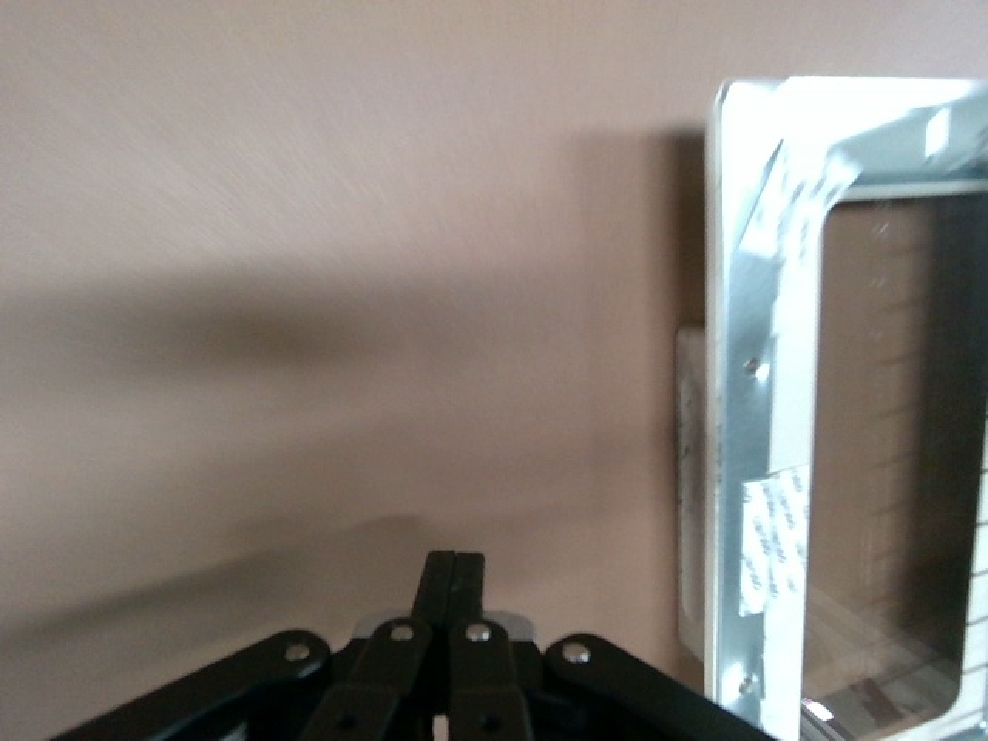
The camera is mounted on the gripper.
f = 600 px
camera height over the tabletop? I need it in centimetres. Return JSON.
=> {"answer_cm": 18.3}
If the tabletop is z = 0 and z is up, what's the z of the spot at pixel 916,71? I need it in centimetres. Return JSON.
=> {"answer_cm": 0.0}
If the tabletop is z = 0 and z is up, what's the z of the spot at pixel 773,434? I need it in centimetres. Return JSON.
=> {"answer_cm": 3.4}
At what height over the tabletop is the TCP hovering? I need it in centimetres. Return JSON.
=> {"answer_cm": 4.5}
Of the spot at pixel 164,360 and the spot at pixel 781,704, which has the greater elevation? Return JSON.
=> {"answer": "spot at pixel 781,704"}
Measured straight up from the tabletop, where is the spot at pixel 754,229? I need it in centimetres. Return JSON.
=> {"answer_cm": 3.6}
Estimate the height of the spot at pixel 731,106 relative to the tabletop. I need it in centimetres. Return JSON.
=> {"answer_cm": 3.7}
